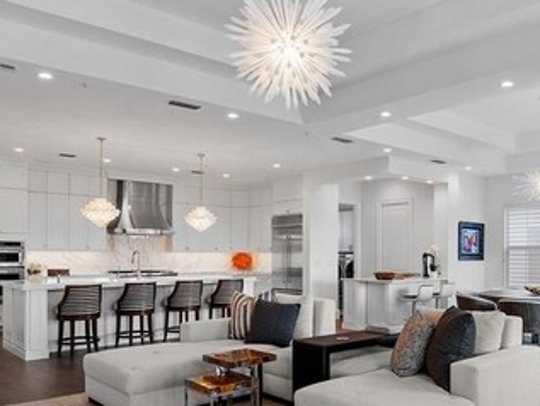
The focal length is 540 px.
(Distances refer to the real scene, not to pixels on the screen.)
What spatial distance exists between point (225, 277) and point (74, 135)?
10.6 ft

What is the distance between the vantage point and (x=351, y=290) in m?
9.67

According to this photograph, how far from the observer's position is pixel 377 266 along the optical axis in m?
11.5

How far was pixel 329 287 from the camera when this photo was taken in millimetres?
10235

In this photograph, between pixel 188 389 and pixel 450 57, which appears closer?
pixel 188 389

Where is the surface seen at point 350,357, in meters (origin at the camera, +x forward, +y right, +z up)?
(4.36, 0.67, -1.29)

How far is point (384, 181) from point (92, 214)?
5.96m

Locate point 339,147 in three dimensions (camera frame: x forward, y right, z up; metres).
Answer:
(7.91, 1.05, 0.80)

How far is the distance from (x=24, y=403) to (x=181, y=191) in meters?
7.41

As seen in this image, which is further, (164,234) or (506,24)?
(164,234)

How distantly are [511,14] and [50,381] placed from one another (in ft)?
18.1

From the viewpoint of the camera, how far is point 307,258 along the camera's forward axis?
10.2 m

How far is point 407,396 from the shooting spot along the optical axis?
3.05 meters

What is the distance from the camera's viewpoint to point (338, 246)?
35.5 ft

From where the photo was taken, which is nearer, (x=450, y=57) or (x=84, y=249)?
(x=450, y=57)

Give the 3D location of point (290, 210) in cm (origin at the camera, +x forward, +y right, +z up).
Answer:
(1106, 46, -18)

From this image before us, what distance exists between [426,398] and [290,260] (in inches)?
313

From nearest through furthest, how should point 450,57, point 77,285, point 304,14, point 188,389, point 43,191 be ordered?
point 304,14
point 188,389
point 450,57
point 77,285
point 43,191

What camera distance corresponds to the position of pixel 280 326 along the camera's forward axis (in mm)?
4958

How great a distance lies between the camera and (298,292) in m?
10.7

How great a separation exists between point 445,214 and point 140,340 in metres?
5.67

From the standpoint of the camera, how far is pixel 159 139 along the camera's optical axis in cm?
777

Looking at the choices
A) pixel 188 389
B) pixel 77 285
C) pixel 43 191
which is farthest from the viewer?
pixel 43 191
